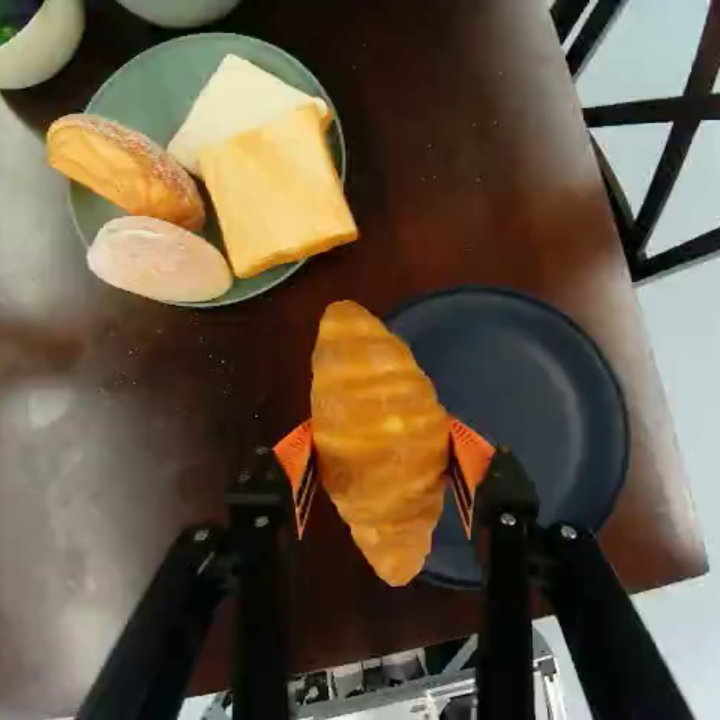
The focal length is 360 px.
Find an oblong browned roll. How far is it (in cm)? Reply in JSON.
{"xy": [125, 170], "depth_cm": 27.9}
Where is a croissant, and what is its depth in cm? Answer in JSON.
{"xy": [378, 434], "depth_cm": 15.3}
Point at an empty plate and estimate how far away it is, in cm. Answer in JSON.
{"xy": [540, 396], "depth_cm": 32.2}
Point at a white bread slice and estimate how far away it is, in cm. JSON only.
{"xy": [234, 101], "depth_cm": 31.4}
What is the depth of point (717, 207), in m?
1.03
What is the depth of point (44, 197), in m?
0.34
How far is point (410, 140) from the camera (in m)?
0.34
